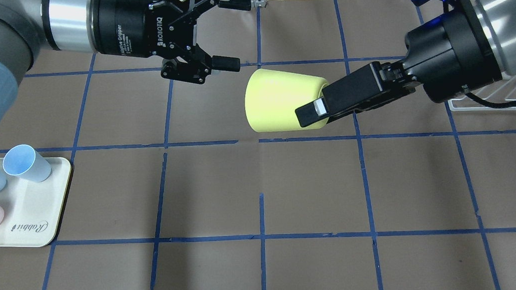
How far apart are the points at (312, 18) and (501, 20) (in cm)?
82.6
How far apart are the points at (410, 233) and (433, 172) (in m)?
0.16
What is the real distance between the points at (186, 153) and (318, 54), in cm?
46.3
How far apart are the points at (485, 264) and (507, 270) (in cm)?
4.5
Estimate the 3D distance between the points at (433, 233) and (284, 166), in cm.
36.1
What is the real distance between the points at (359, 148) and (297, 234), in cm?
26.5
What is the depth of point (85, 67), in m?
1.01
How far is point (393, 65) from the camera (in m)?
0.31
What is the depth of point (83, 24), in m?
0.38
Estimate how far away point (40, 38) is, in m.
0.38
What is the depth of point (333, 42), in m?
0.99
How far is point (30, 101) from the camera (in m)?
0.98
